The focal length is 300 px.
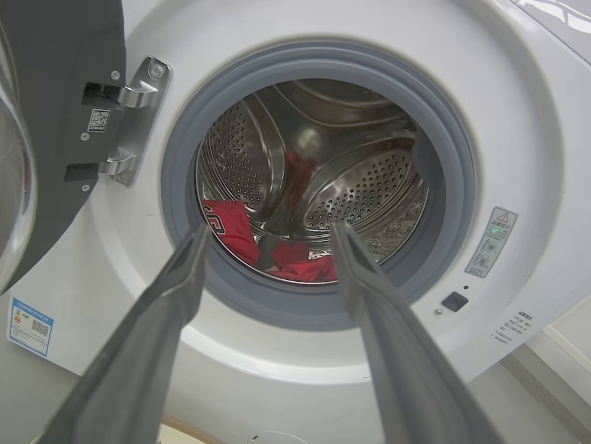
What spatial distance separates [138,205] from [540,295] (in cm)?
47.2

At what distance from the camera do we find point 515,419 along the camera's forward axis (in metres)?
1.124

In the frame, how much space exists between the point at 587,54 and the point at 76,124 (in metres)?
0.420

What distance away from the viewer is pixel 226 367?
44.4 centimetres

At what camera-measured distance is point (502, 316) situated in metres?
0.364

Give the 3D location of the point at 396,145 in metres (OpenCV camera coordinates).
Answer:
(0.225, -0.172, 0.695)

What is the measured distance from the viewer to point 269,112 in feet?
2.157

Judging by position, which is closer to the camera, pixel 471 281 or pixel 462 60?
pixel 462 60

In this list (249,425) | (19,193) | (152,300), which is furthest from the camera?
(249,425)

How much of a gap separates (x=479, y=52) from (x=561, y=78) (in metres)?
0.069

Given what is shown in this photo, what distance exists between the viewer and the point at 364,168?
72.4 centimetres

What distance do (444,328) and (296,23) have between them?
38.9 cm

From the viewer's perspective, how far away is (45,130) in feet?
0.704

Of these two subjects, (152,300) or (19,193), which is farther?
(19,193)

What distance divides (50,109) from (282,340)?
37.8 centimetres

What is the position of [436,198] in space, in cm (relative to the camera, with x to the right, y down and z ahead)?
(16.2, -2.7, 36.0)

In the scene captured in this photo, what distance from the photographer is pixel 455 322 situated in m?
0.395

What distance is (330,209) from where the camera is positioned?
77.8 cm

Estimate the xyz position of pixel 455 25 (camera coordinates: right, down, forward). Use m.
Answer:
(0.133, -0.163, 0.253)

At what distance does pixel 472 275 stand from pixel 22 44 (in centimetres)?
45.6

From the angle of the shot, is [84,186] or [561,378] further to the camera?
[561,378]

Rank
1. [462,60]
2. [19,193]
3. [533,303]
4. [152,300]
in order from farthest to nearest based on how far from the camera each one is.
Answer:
1. [533,303]
2. [462,60]
3. [19,193]
4. [152,300]

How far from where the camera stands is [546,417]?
1242 millimetres
